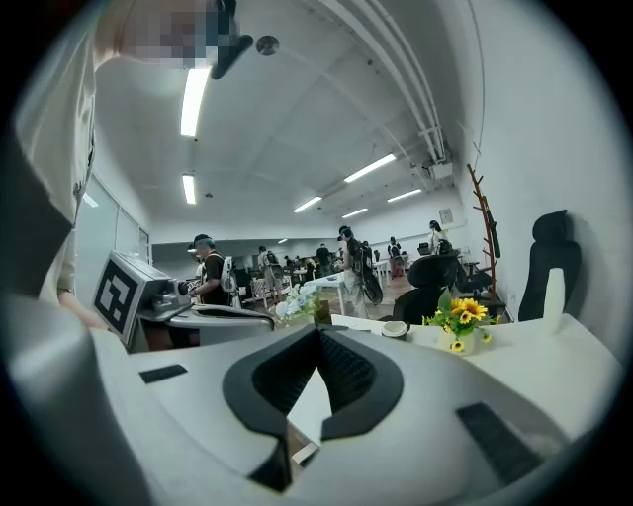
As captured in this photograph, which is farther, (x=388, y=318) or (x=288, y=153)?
(x=288, y=153)

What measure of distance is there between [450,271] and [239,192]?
17.260 ft

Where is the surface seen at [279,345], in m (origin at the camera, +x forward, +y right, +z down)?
(0.069, -0.020, 0.052)

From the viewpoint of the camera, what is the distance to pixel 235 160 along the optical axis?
297.3 centimetres

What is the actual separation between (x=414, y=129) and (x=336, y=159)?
2.04 m

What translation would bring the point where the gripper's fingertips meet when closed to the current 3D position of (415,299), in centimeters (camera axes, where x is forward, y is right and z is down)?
(46.5, 44.4, 18.0)

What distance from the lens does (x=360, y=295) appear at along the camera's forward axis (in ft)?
7.08

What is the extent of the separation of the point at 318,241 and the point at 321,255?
37.73 inches

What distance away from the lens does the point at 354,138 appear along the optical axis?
2.87 metres

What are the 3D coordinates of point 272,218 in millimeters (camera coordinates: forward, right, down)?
(5003, -1577, -1011)

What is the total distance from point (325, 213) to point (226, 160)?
4303 millimetres

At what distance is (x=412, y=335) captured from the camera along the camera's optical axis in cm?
48.0

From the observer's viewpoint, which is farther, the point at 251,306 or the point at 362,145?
the point at 251,306

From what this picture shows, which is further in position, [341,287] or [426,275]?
[341,287]

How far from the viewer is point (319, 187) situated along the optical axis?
4873 mm

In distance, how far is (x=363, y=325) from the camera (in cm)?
67.0

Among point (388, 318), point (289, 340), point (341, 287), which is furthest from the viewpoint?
point (341, 287)

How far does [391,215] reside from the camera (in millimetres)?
5726

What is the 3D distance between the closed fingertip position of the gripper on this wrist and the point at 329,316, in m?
0.60

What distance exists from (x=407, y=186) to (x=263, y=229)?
5.60m

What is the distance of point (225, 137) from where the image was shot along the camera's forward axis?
2.25 m

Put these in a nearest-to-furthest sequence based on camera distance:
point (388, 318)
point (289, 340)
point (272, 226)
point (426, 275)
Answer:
point (289, 340) < point (426, 275) < point (388, 318) < point (272, 226)

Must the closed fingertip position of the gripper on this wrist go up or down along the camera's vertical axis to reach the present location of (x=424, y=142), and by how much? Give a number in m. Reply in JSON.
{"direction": "up", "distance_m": 2.584}

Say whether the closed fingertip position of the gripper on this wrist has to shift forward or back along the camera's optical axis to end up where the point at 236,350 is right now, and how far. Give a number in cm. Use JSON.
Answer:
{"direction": "back", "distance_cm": 5.0}

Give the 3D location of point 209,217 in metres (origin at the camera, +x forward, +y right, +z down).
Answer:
(3.812, -3.236, -0.893)

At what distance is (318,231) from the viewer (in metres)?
6.03

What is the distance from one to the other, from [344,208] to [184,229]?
5.89 meters
